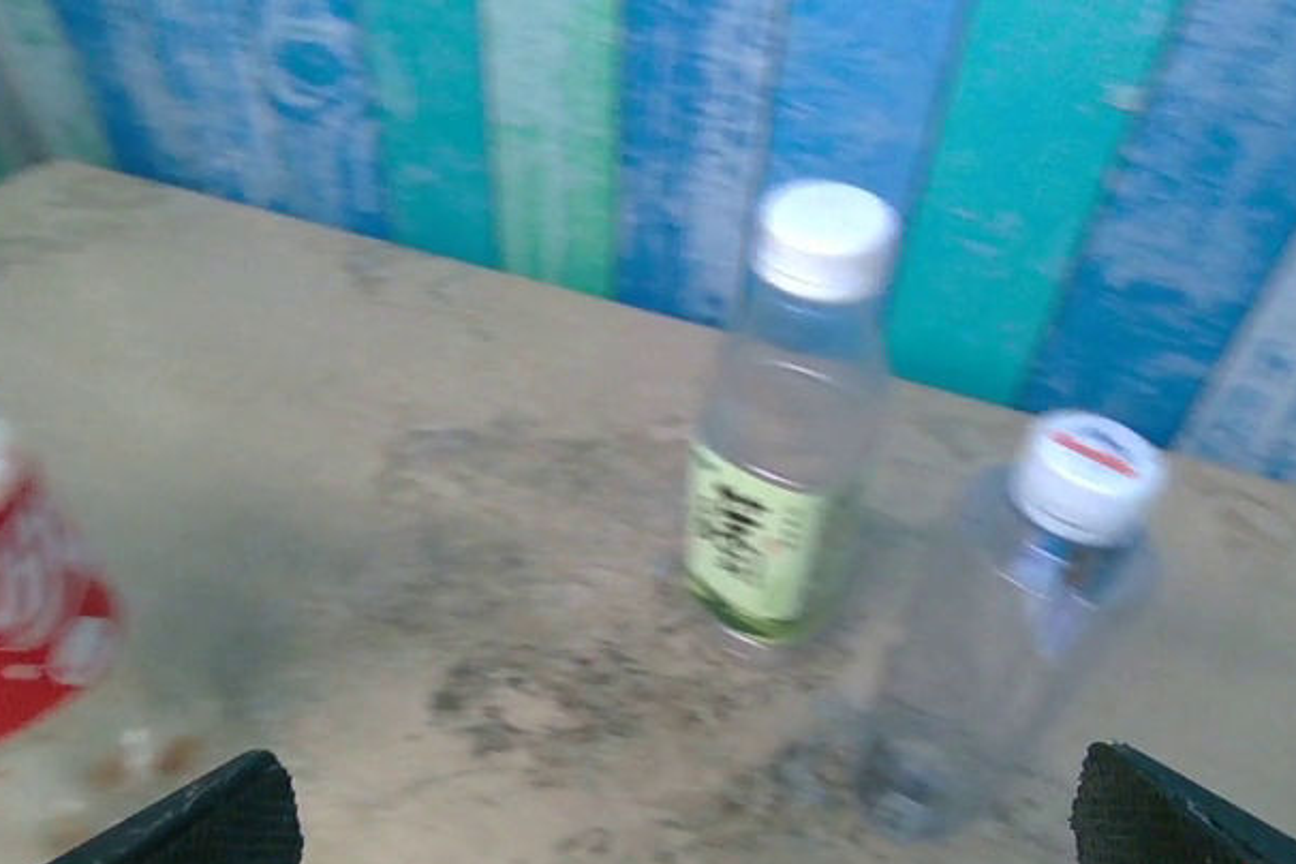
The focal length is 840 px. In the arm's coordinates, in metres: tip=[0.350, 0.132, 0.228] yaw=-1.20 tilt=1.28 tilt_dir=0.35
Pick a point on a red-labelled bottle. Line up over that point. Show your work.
Red-labelled bottle: at (35, 610)
Where the gripper would land: below the image
Gap right in the image ≈ -0.167 m
Gap up in the image ≈ 0.092 m
Image right, in the arm's axes = (cos(yaw), sin(yaw)) = (cos(-1.20), sin(-1.20)) = (0.362, -0.932)
Image up, in the arm's axes = (-sin(yaw), cos(yaw)) = (0.932, 0.362)
Move = gap right · image right + gap up · image up = -0.167 · (0.362, -0.932) + 0.092 · (0.932, 0.362) = (0.025, 0.189) m
Target = tip + move = (0.350, 0.132) + (0.025, 0.189) = (0.375, 0.321) m
Length of the move = √(0.025² + 0.189²) = 0.191 m
Already lined up (within 0.02 m)? 0.191 ≥ 0.02, so no
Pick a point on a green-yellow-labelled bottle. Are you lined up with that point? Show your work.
Green-yellow-labelled bottle: at (775, 525)
Where the gripper would land: below the image
Gap right in the image ≈ 0.040 m
Gap up in the image ≈ 0.168 m
Image right, in the arm's axes = (cos(yaw), sin(yaw)) = (cos(-1.20), sin(-1.20)) = (0.362, -0.932)
Image up, in the arm's axes = (-sin(yaw), cos(yaw)) = (0.932, 0.362)
Move = gap right · image right + gap up · image up = 0.040 · (0.362, -0.932) + 0.168 · (0.932, 0.362) = (0.171, 0.024) m
Target = tip + move = (0.350, 0.132) + (0.171, 0.024) = (0.521, 0.156) m
Length of the move = √(0.171² + 0.024²) = 0.173 m
Lined up (within 0.02 m)? 0.173 ≥ 0.02, so no
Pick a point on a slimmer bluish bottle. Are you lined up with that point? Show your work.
Slimmer bluish bottle: at (982, 674)
Where the gripper would land: below the image
Gap right in the image ≈ 0.094 m
Gap up in the image ≈ 0.098 m
Image right, in the arm's axes = (cos(yaw), sin(yaw)) = (cos(-1.20), sin(-1.20)) = (0.362, -0.932)
Image up, in the arm's axes = (-sin(yaw), cos(yaw)) = (0.932, 0.362)
Move = gap right · image right + gap up · image up = 0.094 · (0.362, -0.932) + 0.098 · (0.932, 0.362) = (0.125, -0.052) m
Target = tip + move = (0.350, 0.132) + (0.125, -0.052) = (0.475, 0.080) m
Length of the move = √(0.125² + (-0.052)²) = 0.135 m
Lined up (within 0.02 m)? 0.135 ≥ 0.02, so no
